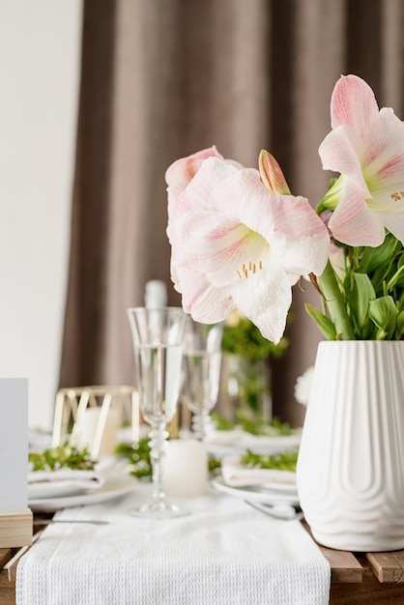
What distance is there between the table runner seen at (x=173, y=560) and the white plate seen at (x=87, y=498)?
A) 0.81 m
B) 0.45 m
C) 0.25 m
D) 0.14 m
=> C
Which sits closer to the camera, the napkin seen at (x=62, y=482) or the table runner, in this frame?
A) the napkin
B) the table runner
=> B
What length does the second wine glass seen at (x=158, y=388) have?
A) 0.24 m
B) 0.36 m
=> A
